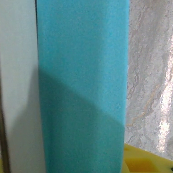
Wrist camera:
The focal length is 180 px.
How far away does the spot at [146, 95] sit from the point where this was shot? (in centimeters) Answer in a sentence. It's roughly 18 cm from the lens.
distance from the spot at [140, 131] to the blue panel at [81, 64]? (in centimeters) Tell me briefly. 16 cm or so.
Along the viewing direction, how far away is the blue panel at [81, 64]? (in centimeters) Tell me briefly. Close to 5 cm.
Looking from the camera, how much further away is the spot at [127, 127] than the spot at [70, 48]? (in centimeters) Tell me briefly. 14 cm.
